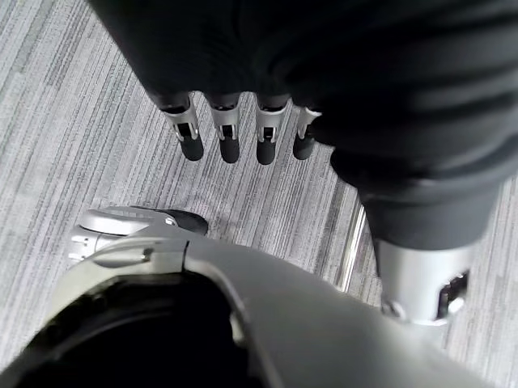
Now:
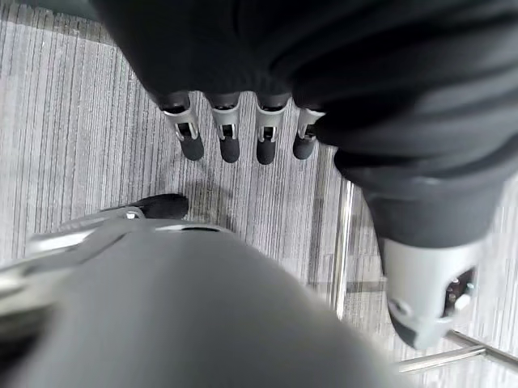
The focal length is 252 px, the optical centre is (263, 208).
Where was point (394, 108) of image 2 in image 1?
on the gripper
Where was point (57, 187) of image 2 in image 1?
[99, 140]
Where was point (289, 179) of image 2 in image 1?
[308, 182]
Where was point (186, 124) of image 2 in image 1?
on the gripper
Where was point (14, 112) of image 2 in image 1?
[81, 69]
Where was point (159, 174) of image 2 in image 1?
hidden
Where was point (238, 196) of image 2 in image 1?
[257, 186]
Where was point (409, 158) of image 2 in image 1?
on the gripper
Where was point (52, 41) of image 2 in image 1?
hidden
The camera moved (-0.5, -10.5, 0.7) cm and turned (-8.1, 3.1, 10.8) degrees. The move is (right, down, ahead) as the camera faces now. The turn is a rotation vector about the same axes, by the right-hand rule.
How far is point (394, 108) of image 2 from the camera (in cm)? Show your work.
In image 1: it moves with the camera, so can't triangulate
Depth: about 4.7 cm
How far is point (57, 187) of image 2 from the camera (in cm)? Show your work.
In image 1: (99, 140)
Lens distortion: small
Corrected for the turn = (99, 140) rotated by (8.1, -3.1, -10.8) degrees = (57, 133)
Parallax in y = 133 - 187 = -54 px
Pixels from centre = 133 - 208 = -75 px
Depth = (focal length * move down - pixels from centre * move ahead) / parallax = (252 * (-10.5) - (-75) * 0.7) / (-54) = (-2646 - (-52.5)) / (-54) = -2593.5 / (-54) = 48.0 cm
